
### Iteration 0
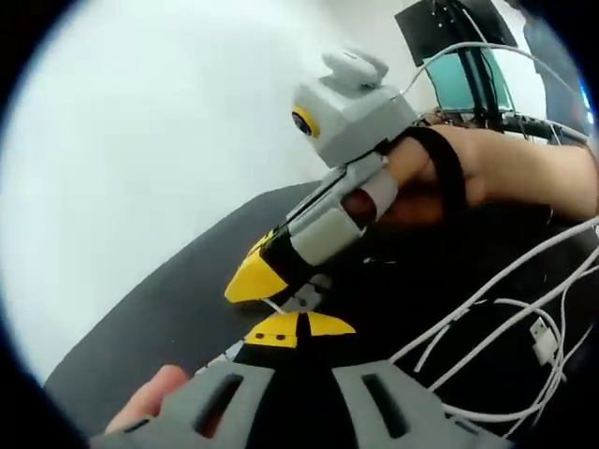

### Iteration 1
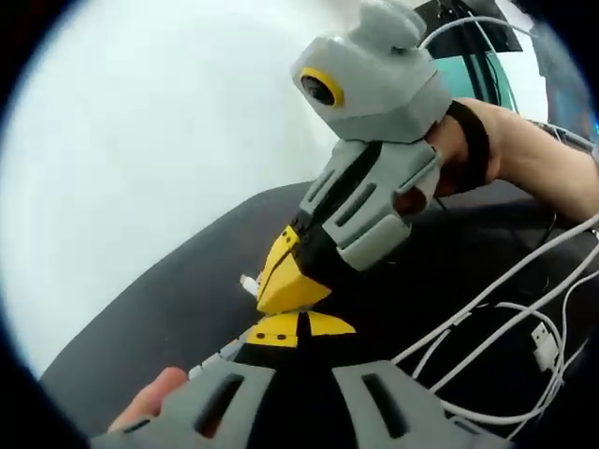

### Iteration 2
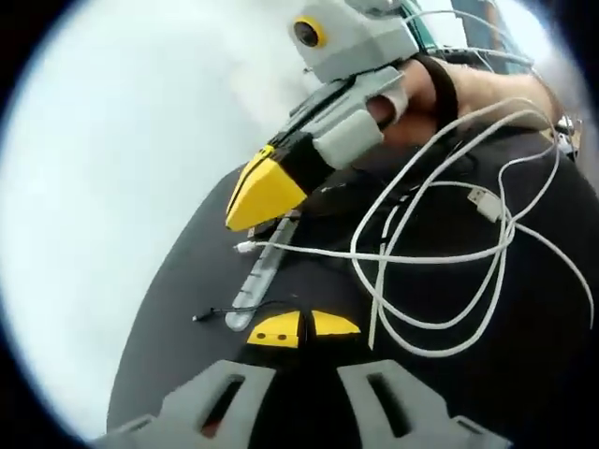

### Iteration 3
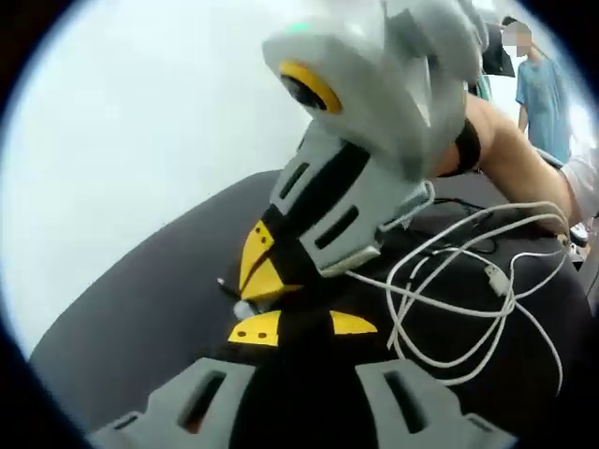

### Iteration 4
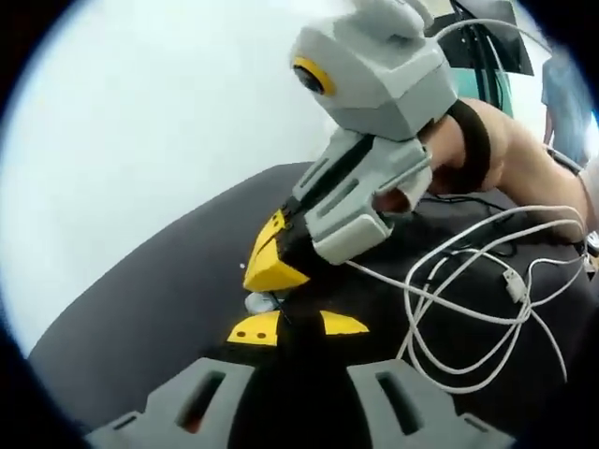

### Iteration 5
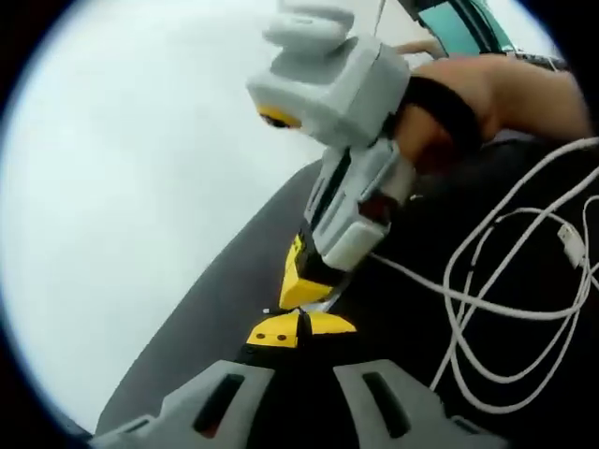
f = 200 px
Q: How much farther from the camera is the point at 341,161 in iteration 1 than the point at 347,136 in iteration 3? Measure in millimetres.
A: 40 mm
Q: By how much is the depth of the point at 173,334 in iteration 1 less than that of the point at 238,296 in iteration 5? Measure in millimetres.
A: 84 mm
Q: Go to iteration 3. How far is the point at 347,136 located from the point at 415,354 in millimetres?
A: 123 mm
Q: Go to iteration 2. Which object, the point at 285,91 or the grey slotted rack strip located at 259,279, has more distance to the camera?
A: The point at 285,91
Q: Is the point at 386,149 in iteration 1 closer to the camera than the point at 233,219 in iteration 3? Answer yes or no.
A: Yes
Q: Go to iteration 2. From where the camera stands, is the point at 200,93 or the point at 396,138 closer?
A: The point at 396,138
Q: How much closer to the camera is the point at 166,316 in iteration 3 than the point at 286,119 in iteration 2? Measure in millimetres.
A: 862 mm
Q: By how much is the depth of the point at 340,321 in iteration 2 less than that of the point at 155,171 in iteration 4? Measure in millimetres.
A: 190 mm
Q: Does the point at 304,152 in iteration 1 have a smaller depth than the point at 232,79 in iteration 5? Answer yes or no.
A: No
